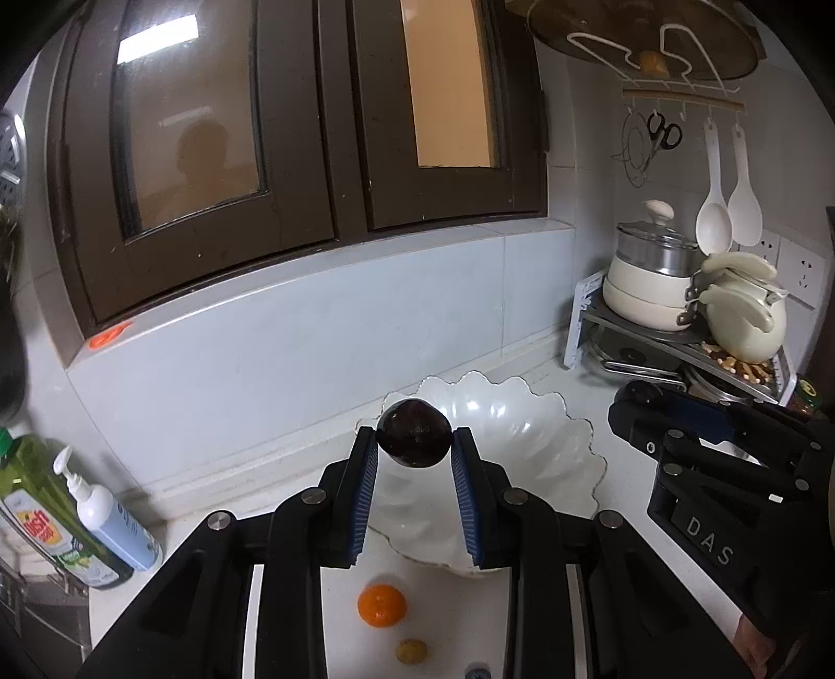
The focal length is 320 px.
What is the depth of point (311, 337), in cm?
34.1
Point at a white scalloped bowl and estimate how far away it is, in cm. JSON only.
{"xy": [527, 444], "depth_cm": 38.5}
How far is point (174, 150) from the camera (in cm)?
23.3
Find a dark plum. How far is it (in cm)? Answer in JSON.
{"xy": [414, 432], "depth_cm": 11.6}
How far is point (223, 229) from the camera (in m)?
0.298
